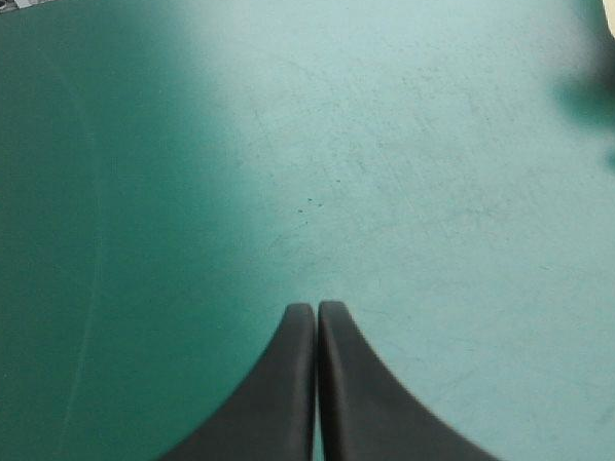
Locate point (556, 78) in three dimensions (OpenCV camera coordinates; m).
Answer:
(0.216, -0.132, 0.438)

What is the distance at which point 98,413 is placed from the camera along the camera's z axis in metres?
0.331

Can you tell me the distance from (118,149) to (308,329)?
1.315ft

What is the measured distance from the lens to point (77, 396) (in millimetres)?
339

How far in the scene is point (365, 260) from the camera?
366 mm

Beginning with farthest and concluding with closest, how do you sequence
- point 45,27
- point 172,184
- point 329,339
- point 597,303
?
point 45,27
point 172,184
point 597,303
point 329,339

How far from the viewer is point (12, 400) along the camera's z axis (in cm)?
34.2

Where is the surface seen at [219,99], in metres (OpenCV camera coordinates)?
(-0.082, -0.124, 0.473)

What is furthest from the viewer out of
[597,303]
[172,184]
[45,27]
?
[45,27]

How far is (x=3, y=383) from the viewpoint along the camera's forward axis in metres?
0.350

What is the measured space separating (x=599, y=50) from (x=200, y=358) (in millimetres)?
425

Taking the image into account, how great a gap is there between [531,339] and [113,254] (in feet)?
0.987

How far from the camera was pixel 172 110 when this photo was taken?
0.473m

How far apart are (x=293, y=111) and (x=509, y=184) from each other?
19.4cm

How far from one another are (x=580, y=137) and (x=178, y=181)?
1.072ft

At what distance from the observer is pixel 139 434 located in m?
0.321

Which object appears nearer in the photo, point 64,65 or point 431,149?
point 431,149

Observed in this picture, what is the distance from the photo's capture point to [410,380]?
0.317 m

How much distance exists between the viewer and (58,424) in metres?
0.330

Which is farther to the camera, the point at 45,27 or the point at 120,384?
the point at 45,27

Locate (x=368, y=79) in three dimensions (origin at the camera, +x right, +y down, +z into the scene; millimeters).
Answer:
(57, -140, 465)

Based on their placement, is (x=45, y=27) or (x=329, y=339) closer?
(x=329, y=339)

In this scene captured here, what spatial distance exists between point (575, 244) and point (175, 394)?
0.285m
